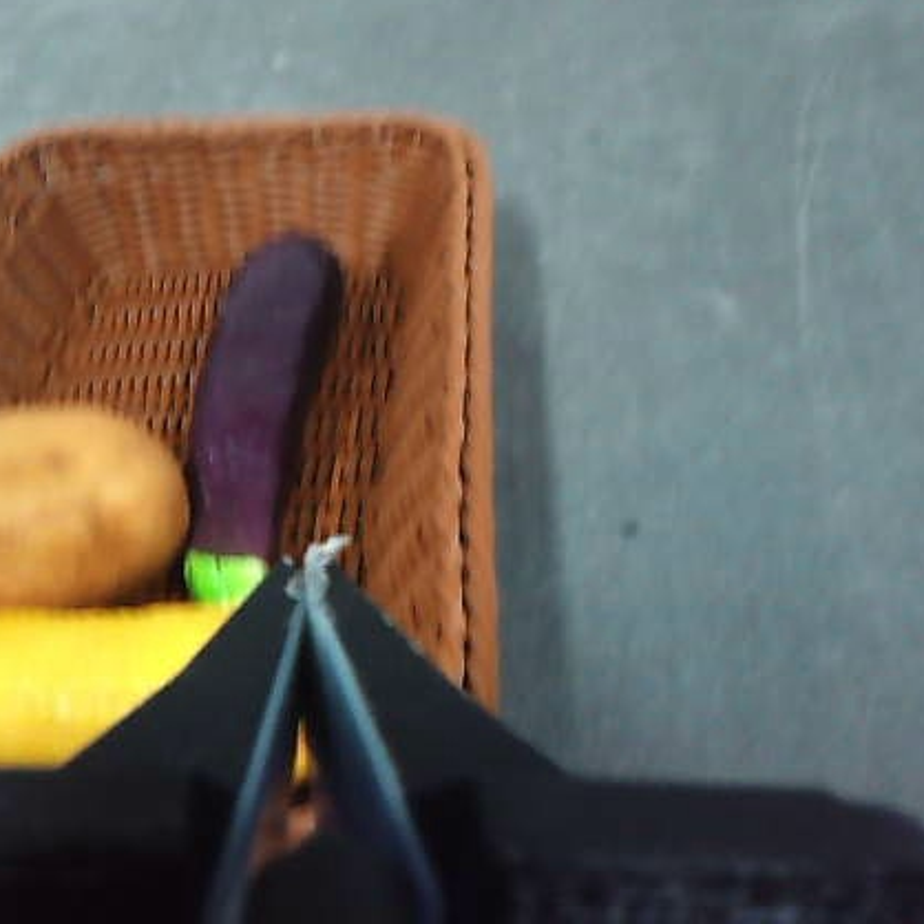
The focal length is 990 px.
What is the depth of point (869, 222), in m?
0.412
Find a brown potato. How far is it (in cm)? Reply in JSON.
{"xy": [7, 516], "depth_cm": 25.4}
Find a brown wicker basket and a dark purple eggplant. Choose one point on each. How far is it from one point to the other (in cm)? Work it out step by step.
Brown wicker basket: pixel (423, 339), depth ≈ 32.7 cm
Dark purple eggplant: pixel (257, 394), depth ≈ 31.2 cm
Difference across the image ≈ 5.7 cm
Depth difference = 32.7 − 31.2 = 1.5 cm
Straight-line distance = √(difference across the image² + depth difference²) = √(5.7² + 1.5²) = 5.9 cm
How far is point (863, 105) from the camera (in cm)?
47.7
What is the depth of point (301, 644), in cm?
11.5
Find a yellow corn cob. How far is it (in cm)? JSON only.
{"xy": [3, 681], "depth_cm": 23.7}
